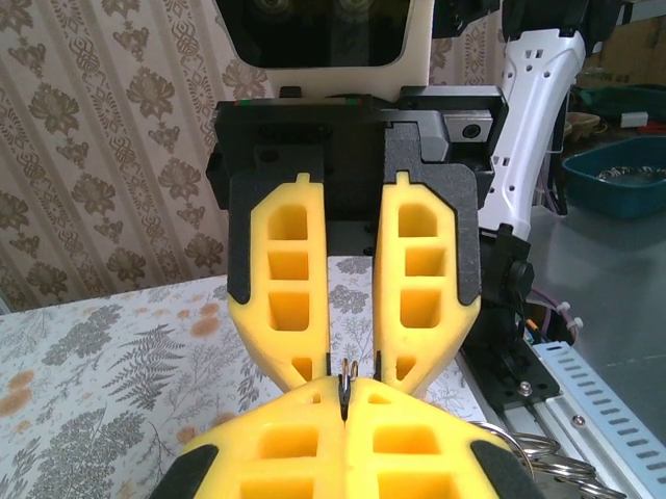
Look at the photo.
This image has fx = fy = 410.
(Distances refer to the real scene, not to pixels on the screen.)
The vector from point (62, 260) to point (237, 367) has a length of 431 mm.
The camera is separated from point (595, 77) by 1527 mm.
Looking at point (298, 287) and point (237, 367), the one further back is point (237, 367).
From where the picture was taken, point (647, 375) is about 403 mm away.
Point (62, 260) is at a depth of 700 mm.
